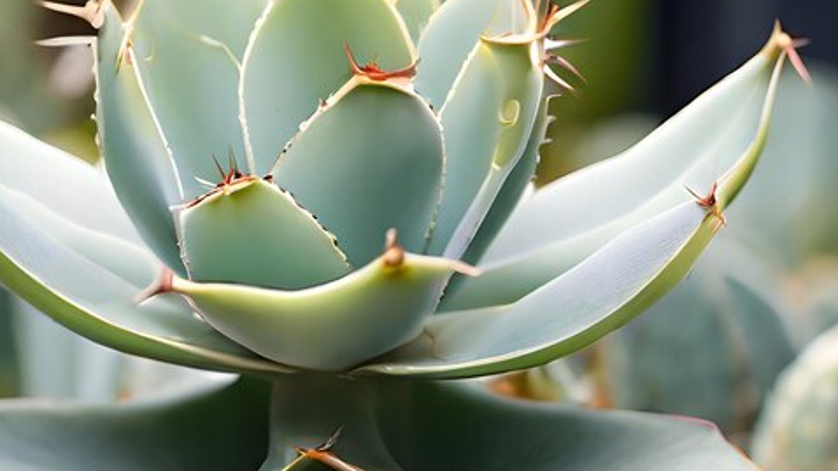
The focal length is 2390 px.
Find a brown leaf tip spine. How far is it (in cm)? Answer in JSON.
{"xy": [377, 70], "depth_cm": 46.4}
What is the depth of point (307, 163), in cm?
47.9
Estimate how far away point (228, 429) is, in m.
0.531
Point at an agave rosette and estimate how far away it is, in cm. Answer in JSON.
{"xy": [332, 260], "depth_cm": 48.0}
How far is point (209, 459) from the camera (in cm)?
52.8
